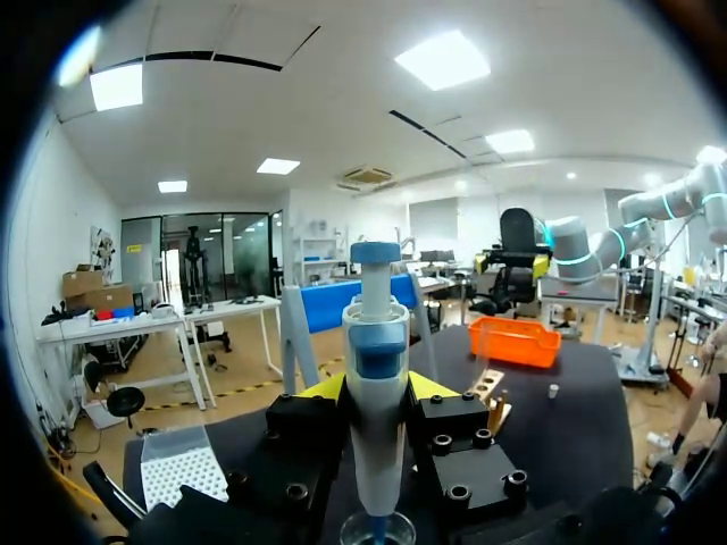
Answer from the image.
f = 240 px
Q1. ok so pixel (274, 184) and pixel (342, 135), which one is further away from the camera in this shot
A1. pixel (274, 184)

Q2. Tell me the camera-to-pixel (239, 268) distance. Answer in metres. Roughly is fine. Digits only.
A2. 5.1

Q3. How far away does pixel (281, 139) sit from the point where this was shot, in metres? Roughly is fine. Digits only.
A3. 2.5

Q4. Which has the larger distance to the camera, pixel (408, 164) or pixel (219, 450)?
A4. pixel (408, 164)

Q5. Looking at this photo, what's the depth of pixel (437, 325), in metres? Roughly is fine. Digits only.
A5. 3.0

